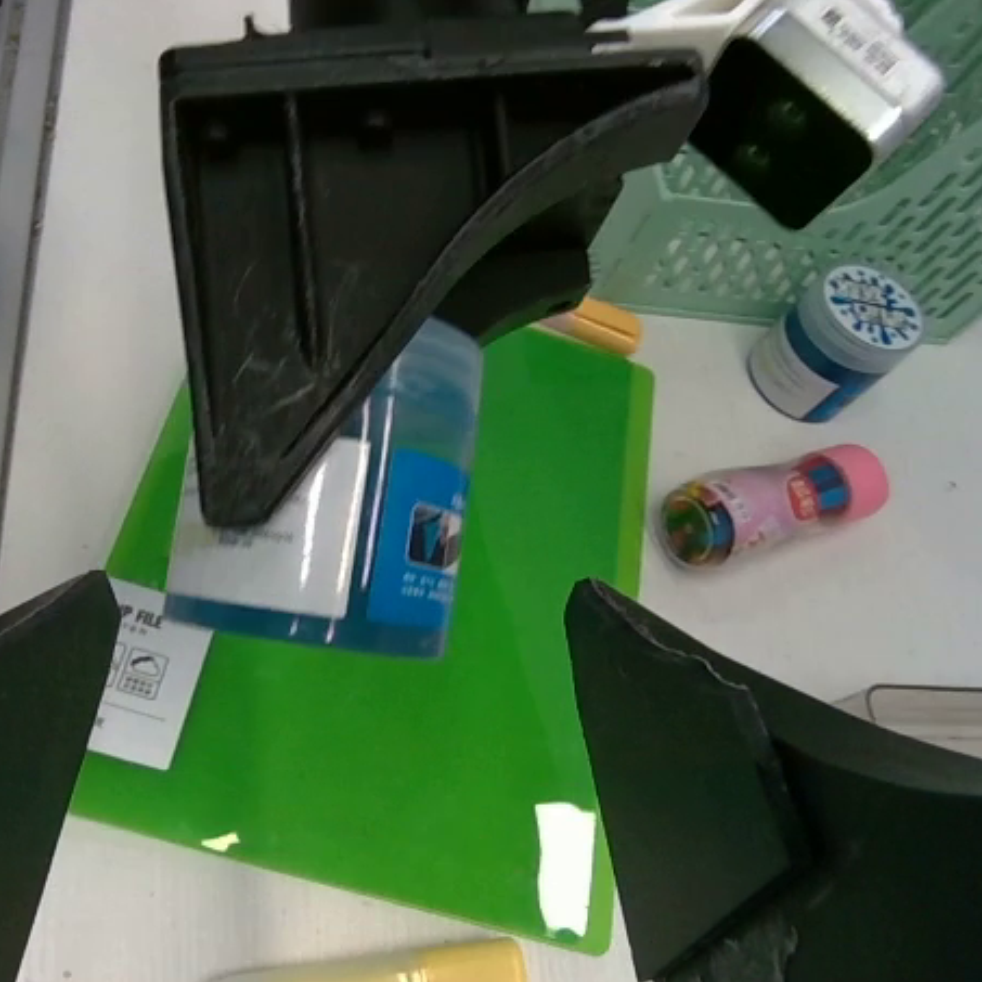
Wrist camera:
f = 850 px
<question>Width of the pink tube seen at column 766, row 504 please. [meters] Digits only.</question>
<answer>0.040</answer>
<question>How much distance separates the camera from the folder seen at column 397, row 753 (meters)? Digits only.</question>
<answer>0.364</answer>
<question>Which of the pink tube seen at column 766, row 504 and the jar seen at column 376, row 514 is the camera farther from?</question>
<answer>pink tube</answer>
